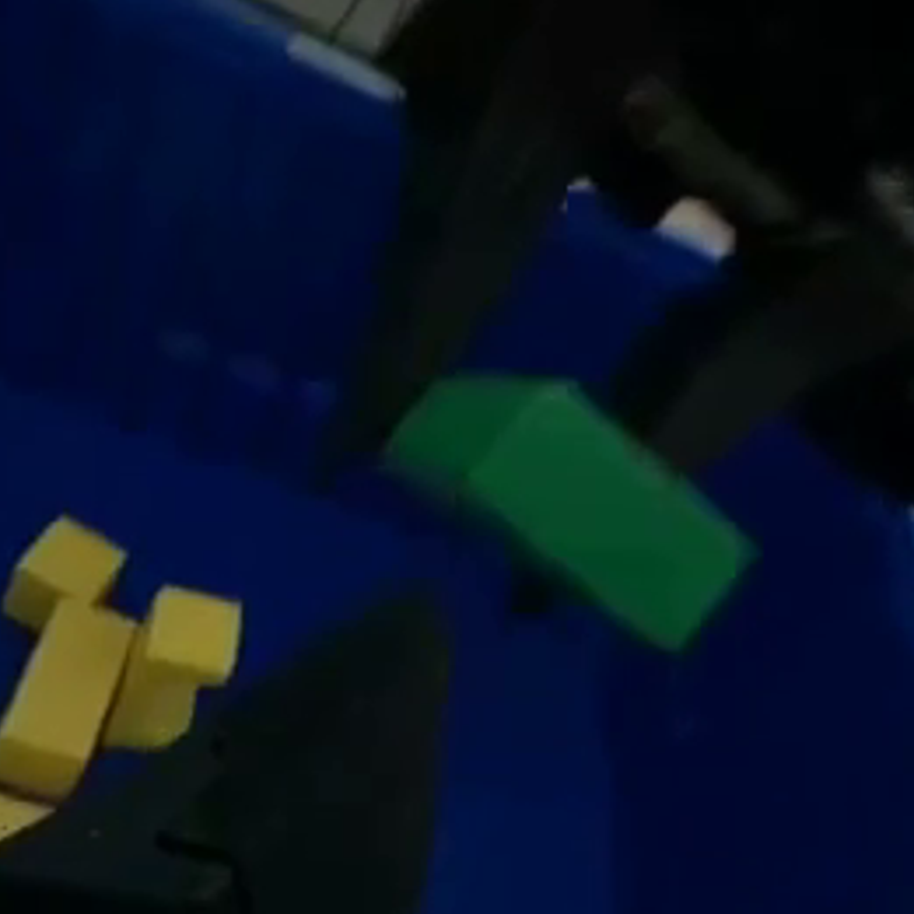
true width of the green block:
1.7 centimetres
